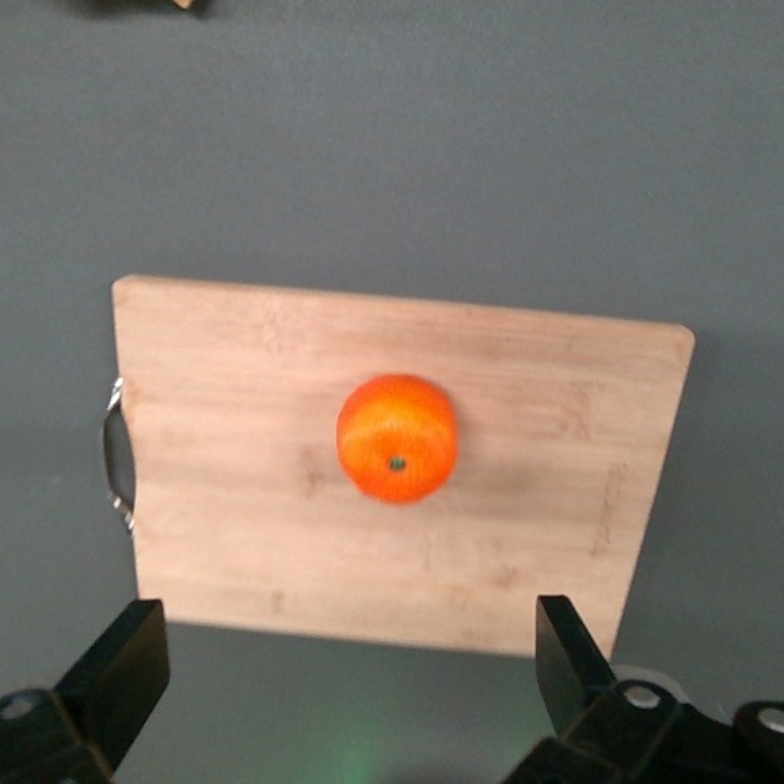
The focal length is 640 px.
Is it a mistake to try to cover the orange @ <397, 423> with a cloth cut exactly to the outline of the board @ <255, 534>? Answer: no
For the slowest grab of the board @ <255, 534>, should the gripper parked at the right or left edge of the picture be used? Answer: right
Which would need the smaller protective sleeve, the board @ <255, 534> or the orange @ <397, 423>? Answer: the orange
